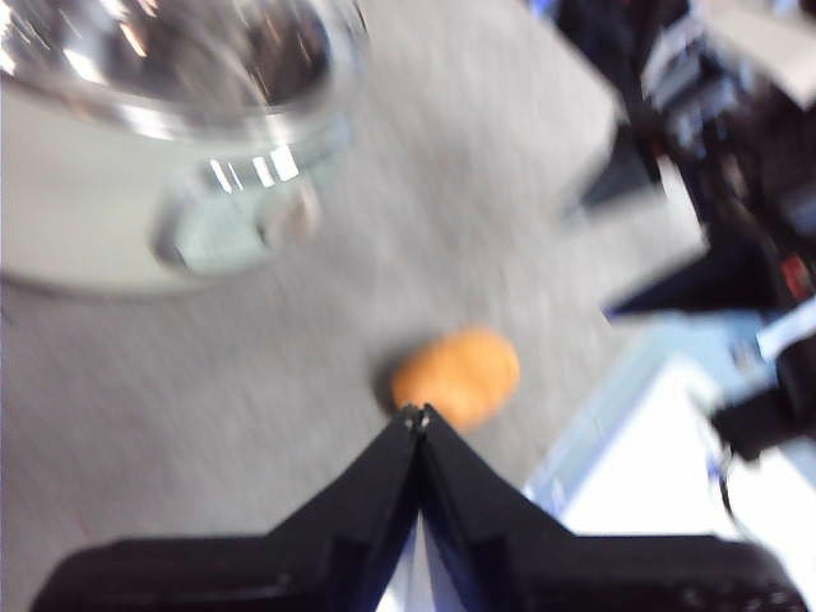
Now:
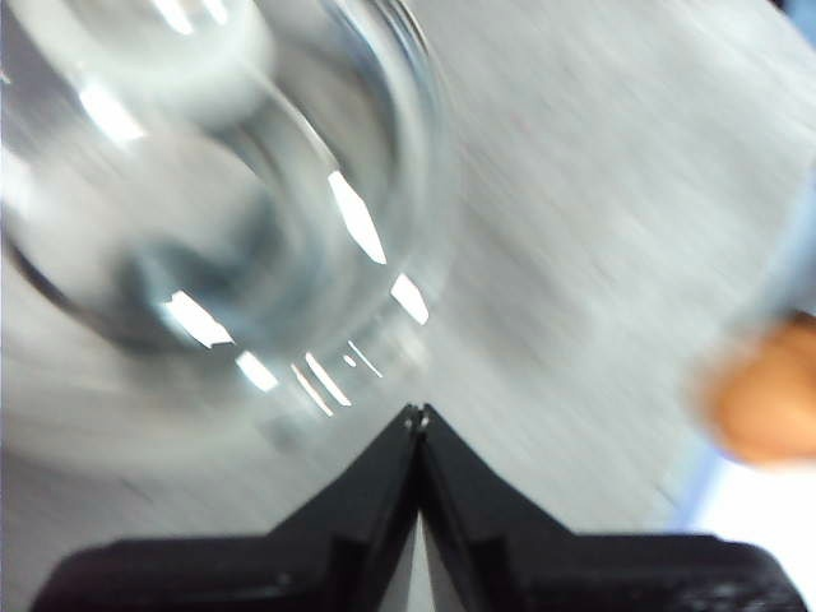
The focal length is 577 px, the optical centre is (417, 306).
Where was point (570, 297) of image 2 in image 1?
[475, 284]
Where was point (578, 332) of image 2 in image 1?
[479, 312]
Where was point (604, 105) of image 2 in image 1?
[516, 158]
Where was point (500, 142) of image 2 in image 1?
[423, 158]
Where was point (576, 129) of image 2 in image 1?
[490, 168]
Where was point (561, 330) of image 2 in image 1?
[464, 307]
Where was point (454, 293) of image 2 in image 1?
[367, 254]
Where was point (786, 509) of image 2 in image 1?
[673, 507]
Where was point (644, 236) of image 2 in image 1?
[545, 257]
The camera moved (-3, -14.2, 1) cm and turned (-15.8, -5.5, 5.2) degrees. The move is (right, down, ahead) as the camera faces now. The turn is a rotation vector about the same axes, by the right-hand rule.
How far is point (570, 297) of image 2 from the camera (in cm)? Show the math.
Same point in image 1: (475, 284)
Lens distortion: small
Without the rotation = (475, 284) rotated by (15.8, 5.5, -5.2) degrees = (527, 109)
Disparity in y = 109 - 297 = -188 px
Pixels from centre = 109 - 306 = -197 px
Depth = (focal length · move down - pixels from centre · move ahead) / disparity = (577 · (-14.2) - (-197) · 1) / (-188) = (-8193.4 - (-197)) / (-188) = -7996.4 / (-188) = 42.5 cm
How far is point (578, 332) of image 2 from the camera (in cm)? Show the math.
Same point in image 1: (479, 312)
Lens distortion: small
Without the rotation = (479, 312) rotated by (15.8, 5.5, -5.2) degrees = (532, 139)
Disparity in y = 139 - 332 = -193 px
Pixels from centre = 139 - 306 = -167 px
Depth = (focal length · move down - pixels from centre · move ahead) / disparity = (577 · (-14.2) - (-167) · 1) / (-193) = (-8193.4 - (-167)) / (-193) = -8026.4 / (-193) = 41.6 cm
